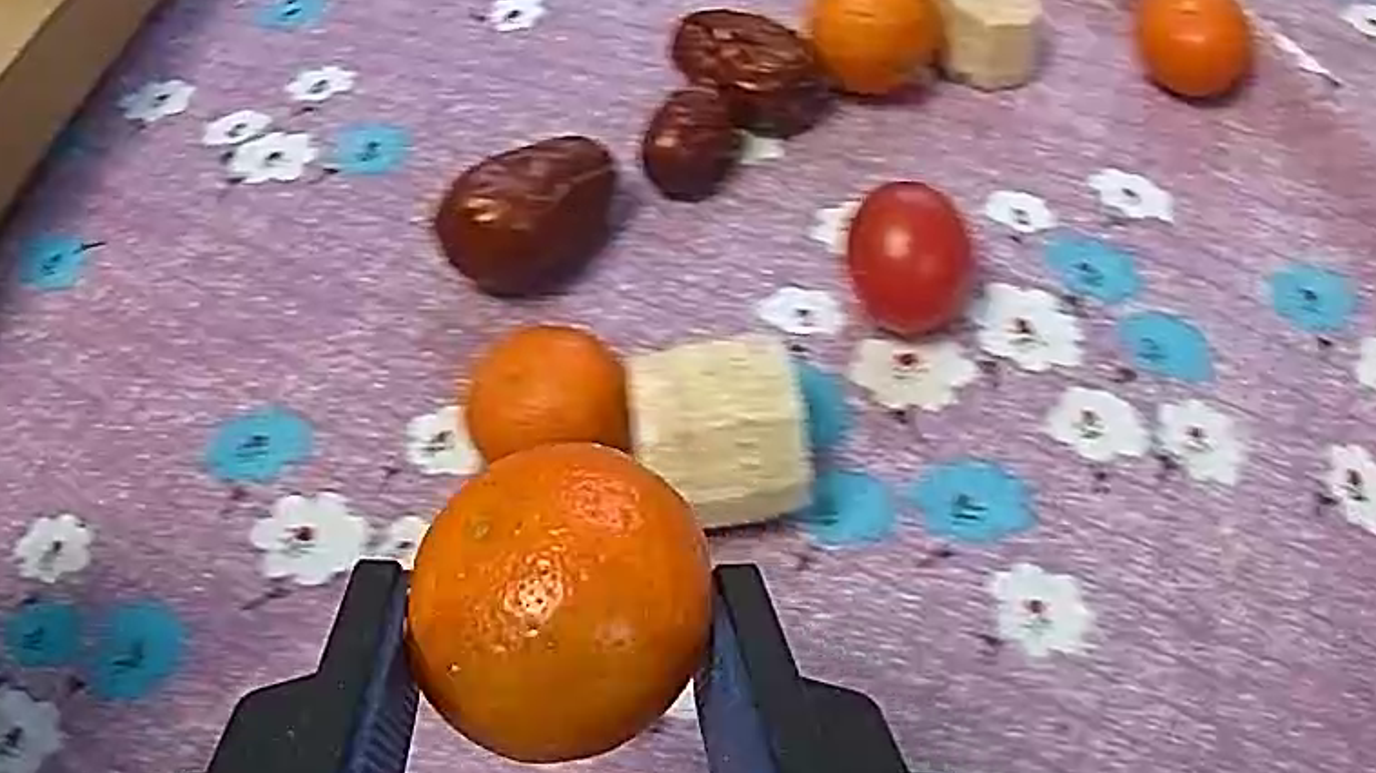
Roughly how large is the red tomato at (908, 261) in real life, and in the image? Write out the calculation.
True size ≈ 3.3 cm
Endpoints: (908, 182), (908, 336)
Size in pixels = 336 − 182 = 154 px
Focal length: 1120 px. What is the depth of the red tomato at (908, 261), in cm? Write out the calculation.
Depth = focal length × true size / size in pixels = 1120 × 3.3 / 154 = 24.0 cm
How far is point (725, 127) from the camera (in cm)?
27.3
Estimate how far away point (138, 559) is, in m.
0.23
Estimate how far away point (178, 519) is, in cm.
23.2
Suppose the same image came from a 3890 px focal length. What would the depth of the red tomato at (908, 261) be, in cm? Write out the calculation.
Depth = focal length × true size / size in pixels = 3890 × 3.3 / 154 = 83.4 cm
